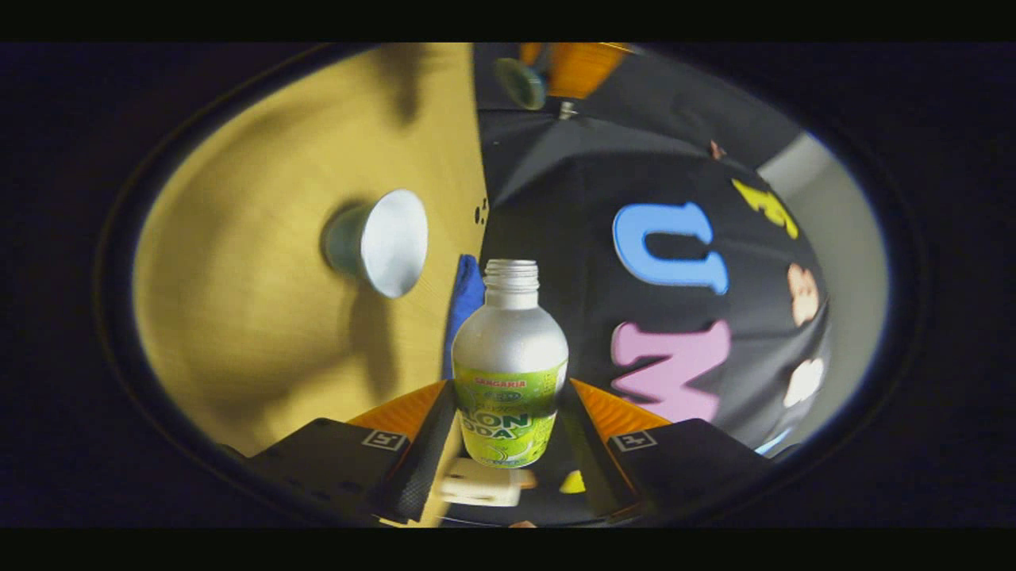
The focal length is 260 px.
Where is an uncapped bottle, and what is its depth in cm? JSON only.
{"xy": [509, 357], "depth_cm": 11.3}
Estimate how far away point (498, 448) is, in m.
0.131
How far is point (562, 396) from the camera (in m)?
0.137
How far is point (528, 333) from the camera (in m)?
0.117
